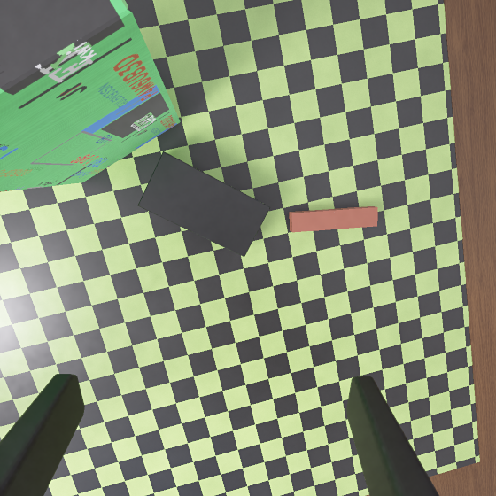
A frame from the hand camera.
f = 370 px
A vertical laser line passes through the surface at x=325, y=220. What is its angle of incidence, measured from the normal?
0 deg

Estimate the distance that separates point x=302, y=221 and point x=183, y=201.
0.117 meters

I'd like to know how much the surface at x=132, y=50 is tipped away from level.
90 deg

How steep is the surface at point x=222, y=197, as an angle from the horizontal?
0 deg

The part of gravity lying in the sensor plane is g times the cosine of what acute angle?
76 deg

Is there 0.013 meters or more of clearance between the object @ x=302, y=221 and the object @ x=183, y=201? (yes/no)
yes

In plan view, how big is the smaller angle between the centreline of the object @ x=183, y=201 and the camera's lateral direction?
28 deg

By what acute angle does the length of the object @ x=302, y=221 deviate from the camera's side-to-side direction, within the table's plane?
3 deg

